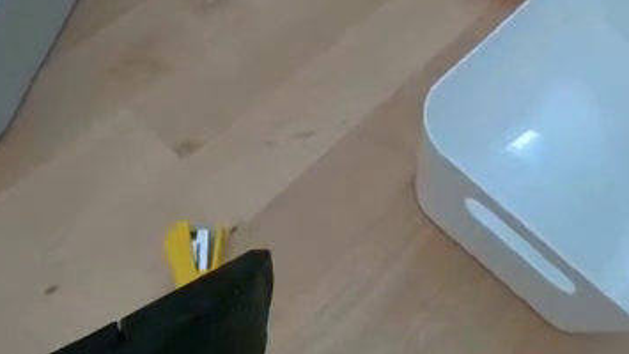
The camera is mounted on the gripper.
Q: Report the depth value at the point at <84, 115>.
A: 0.318 m.
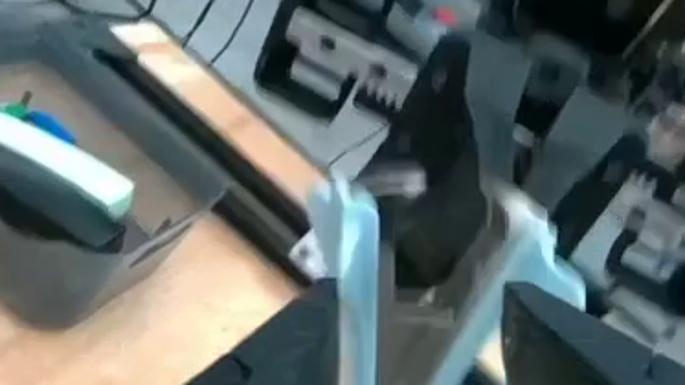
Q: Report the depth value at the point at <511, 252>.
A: 0.122 m.
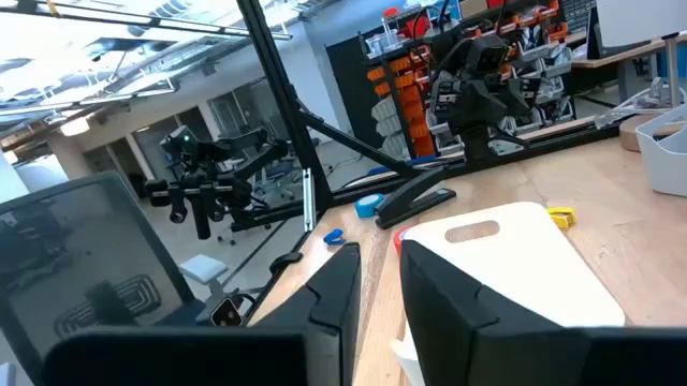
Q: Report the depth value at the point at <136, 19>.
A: 3.393 m.
